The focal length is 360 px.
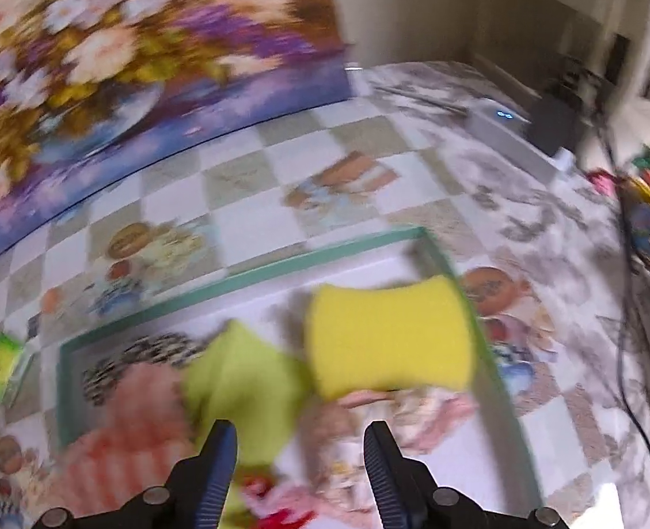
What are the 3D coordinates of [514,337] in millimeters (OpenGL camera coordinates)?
(139, -46, -228)

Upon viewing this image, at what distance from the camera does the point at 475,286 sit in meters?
0.251

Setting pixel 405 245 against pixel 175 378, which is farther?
pixel 405 245

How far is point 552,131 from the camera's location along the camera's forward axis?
271mm

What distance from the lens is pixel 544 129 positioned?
10.89 inches

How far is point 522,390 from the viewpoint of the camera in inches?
8.14

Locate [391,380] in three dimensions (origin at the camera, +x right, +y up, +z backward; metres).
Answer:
(0.038, -0.063, -0.188)

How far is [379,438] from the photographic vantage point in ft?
0.310

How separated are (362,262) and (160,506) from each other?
8.47 inches

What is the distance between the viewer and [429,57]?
0.454 m

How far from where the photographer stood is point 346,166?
31.9 cm

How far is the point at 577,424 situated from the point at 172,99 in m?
0.461

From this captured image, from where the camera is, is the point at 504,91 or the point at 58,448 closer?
the point at 58,448

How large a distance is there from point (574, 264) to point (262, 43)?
0.361 metres

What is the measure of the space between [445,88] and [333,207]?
0.847ft

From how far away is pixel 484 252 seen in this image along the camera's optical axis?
26.6 cm

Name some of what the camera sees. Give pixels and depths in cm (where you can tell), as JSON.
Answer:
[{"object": "zebra-print scrunchie", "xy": [141, 362]}, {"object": "floral painting", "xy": [89, 45]}, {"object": "pink floral cloth", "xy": [348, 449], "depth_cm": 16.3}, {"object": "tray", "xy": [319, 259], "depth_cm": 24.3}, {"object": "yellow sponge", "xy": [388, 345], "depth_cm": 19.8}, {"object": "lime cloth", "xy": [250, 385], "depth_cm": 20.9}]
